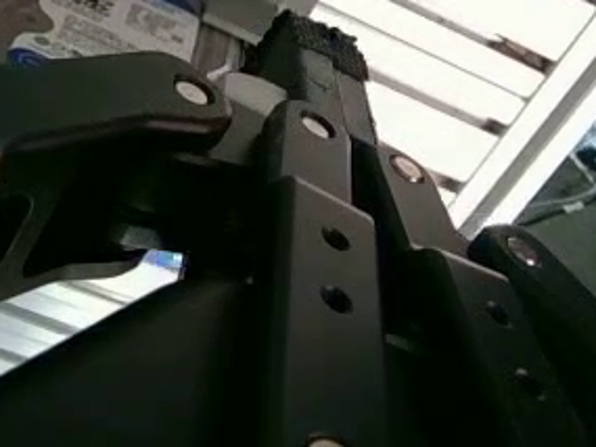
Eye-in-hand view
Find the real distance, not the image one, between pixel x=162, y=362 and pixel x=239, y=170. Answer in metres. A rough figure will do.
~0.04m
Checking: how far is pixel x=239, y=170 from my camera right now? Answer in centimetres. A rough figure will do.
~11cm
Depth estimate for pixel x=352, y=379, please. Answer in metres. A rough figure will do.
~0.08m
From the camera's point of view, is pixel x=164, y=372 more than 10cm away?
no
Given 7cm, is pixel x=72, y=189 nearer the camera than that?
no
